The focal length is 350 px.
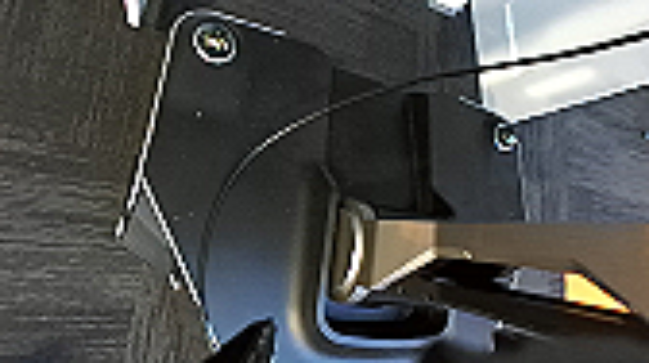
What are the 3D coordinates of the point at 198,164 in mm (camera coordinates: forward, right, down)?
(422, -147, -33)

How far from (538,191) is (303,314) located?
1000 millimetres

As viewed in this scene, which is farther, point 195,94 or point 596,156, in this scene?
point 596,156

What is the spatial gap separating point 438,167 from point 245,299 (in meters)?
0.379

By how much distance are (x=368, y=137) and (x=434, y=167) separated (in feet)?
0.402

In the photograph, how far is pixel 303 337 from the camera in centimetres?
42.6

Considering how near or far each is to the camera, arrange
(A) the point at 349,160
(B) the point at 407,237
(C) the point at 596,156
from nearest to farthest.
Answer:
1. (B) the point at 407,237
2. (A) the point at 349,160
3. (C) the point at 596,156

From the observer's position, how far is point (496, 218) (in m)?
0.619

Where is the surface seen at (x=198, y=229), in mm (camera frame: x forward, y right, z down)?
(406, -142, 45)

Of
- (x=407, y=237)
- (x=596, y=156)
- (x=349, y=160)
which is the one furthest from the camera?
(x=596, y=156)

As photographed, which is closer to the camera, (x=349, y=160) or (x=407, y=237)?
(x=407, y=237)

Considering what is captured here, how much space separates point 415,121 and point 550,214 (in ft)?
2.577

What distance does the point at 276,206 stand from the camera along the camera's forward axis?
0.451m

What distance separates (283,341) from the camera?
41.7 centimetres

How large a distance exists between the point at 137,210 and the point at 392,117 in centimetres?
43.7

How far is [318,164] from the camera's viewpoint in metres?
0.492

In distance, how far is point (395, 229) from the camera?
14.23 inches

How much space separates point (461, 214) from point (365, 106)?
0.248 m

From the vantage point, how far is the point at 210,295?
0.396 metres

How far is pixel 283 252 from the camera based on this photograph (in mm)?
440

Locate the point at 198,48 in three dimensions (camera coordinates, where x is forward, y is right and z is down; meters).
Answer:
(0.446, -0.156, -0.185)

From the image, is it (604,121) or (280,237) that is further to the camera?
(604,121)

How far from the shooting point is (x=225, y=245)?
1.360 ft
